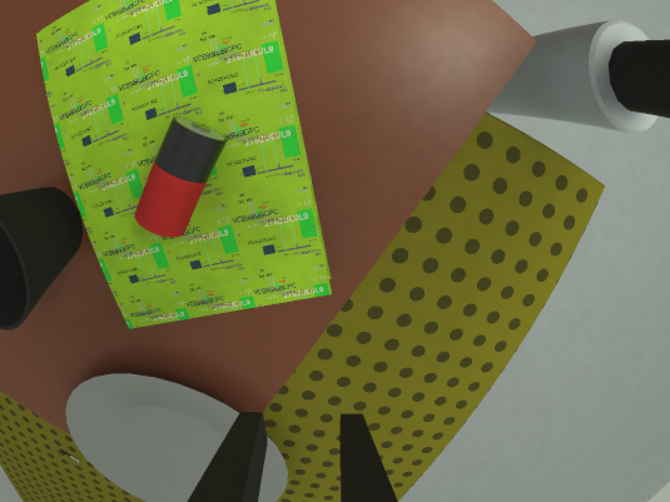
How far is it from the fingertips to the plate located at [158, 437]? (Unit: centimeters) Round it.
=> Approx. 32 centimeters.
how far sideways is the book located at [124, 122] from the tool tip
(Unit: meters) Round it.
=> 0.12 meters left.
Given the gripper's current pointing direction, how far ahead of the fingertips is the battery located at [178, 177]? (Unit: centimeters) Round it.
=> Approx. 10 centimeters.
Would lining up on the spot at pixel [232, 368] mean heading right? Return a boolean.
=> False
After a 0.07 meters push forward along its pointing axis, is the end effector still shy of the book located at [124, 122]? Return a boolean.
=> True
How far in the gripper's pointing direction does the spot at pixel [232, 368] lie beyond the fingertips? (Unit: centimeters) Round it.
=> Approx. 16 centimeters.
